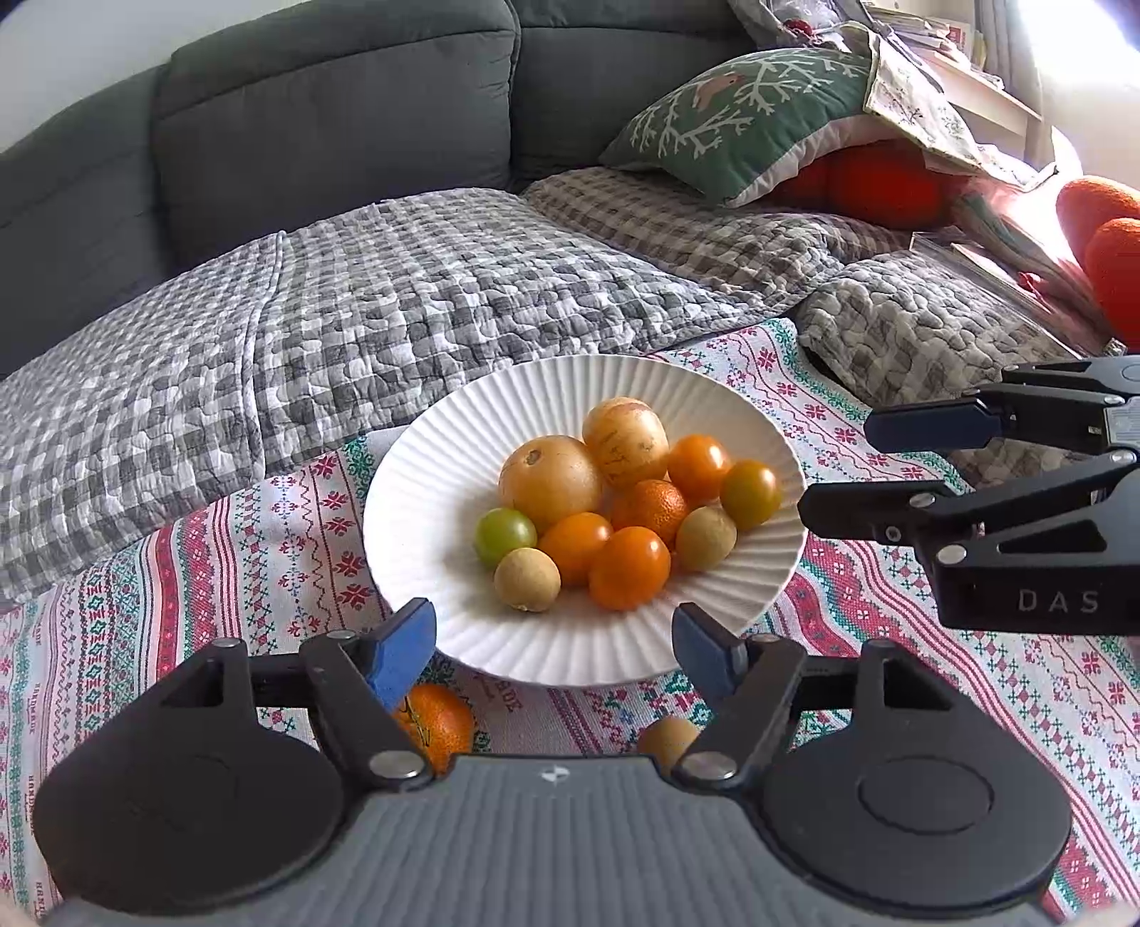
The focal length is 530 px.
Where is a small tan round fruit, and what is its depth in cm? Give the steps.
Pixel: (528, 580)
Edges: (494, 580), (560, 580)
Span in pixels = 560 − 494 = 66 px
Real span ≈ 2.7 cm
Distance = focal length × real span ÷ span in pixels = 530 × 2.7 ÷ 66 = 21.7 cm
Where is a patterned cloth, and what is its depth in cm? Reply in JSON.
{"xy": [267, 567], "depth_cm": 26.2}
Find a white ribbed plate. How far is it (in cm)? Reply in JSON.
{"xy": [429, 493], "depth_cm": 27.0}
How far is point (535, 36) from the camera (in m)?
0.628
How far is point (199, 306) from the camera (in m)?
0.457
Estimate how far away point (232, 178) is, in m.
0.576
